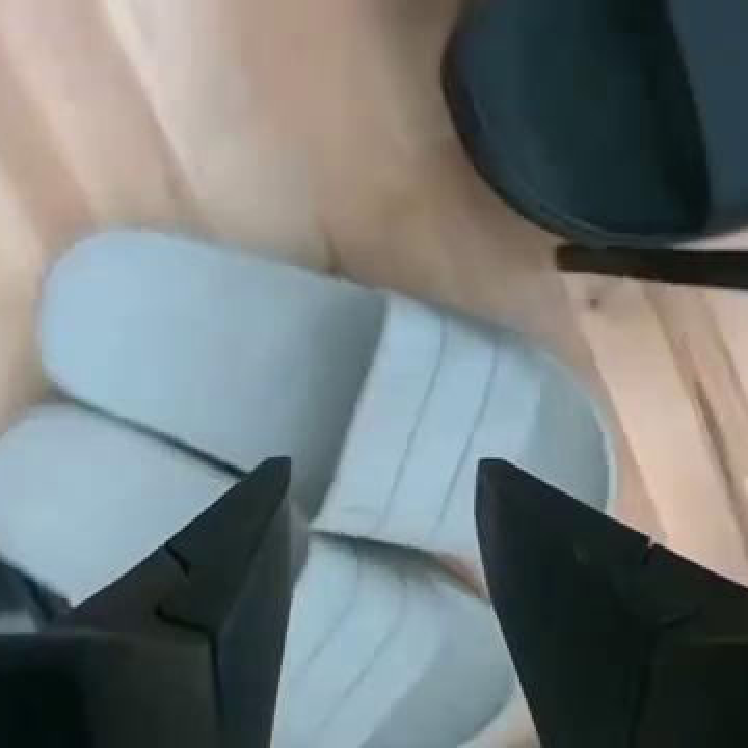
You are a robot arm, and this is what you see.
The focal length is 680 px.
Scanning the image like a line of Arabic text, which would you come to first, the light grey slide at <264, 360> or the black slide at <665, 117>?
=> the black slide
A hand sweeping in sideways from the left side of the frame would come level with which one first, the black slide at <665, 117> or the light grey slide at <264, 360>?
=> the light grey slide
